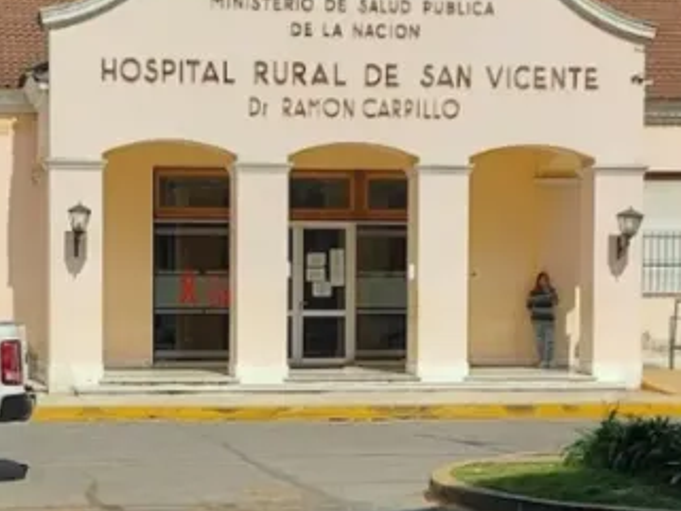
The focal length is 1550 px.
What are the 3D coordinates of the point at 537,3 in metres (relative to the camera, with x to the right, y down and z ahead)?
(2.83, -3.63, 22.39)

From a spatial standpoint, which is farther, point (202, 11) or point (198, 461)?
point (202, 11)

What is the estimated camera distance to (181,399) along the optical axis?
2054 centimetres

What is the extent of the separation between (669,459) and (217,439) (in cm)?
662

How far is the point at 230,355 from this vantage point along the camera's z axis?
22483mm

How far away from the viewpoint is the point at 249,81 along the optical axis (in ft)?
71.1

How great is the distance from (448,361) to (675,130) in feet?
19.1

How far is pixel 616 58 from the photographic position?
889 inches

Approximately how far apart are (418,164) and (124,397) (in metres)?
5.36

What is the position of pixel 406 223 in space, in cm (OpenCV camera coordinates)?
(104, -50, 2448)

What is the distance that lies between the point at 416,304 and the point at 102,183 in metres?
4.83

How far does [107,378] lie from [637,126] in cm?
846

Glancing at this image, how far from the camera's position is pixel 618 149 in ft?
74.1

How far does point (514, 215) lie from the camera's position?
24.7m

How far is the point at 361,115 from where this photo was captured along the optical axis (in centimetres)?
2198

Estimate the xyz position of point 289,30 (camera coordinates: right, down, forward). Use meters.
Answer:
(-0.72, -3.16, 21.78)

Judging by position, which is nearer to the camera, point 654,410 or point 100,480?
point 100,480

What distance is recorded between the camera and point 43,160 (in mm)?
21503

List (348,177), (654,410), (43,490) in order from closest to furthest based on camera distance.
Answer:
1. (43,490)
2. (654,410)
3. (348,177)

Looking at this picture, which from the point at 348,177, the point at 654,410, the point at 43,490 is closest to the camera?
the point at 43,490

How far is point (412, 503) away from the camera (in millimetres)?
12306

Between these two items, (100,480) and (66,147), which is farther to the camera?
(66,147)

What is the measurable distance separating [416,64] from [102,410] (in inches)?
263
